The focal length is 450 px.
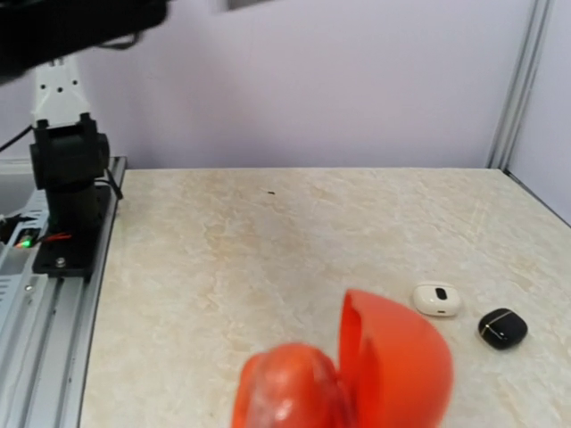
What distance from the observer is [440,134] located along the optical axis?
85.4 cm

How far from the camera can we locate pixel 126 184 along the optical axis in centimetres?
67.3

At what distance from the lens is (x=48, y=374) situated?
364 mm

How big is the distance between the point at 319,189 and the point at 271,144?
144mm

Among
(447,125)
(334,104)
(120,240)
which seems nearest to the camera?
(120,240)

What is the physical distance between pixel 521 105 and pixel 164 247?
0.729 meters

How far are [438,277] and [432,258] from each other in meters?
0.041

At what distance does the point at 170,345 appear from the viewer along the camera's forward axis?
412mm

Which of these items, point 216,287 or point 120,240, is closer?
point 216,287

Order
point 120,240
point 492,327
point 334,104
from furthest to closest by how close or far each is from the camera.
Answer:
point 334,104 > point 120,240 > point 492,327

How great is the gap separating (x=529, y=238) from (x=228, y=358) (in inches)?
19.46

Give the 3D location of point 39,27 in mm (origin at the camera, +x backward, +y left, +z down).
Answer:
(-118, 71, -55)

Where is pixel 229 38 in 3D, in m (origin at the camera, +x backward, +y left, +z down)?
(-0.686, 0.081, -0.276)

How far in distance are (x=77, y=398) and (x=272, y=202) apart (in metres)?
0.389

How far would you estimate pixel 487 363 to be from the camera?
0.422 metres

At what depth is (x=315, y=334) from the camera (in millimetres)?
443

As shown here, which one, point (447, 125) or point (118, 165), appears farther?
point (447, 125)

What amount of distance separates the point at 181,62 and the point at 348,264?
41.0cm

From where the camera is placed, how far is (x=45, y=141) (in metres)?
0.441

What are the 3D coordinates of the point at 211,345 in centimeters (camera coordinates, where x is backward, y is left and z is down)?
(-41.7, 6.6, 12.4)

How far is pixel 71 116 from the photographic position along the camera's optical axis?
44.9 centimetres

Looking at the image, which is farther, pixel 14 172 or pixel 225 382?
pixel 14 172

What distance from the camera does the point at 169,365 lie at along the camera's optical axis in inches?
15.41
